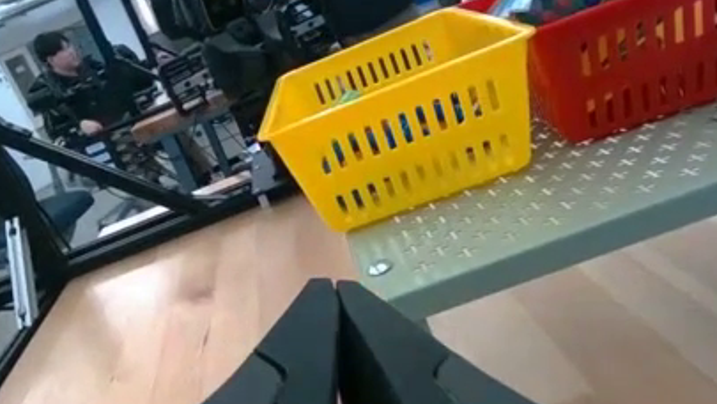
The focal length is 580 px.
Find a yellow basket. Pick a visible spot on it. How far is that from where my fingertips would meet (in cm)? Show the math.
Where the fingertips would meet: pixel (342, 306), depth ~ 10.9 cm
Yellow basket: pixel (381, 151), depth ~ 23.6 cm
Ahead = object depth - fingertip depth = 23.6 - 10.9 = 12.7 cm
Right of the fingertips ~ 2.8 cm
Down from the fingertips ~ -4.2 cm
Straight-line distance = sqrt(ahead**2 + right**2 + down**2) = sqrt(12.7**2 + 2.8**2 + (-4.2)**2) = 13.7 cm
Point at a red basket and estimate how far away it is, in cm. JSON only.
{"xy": [687, 41], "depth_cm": 22.3}
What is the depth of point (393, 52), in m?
0.353
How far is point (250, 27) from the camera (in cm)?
57.1
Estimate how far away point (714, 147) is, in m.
0.205
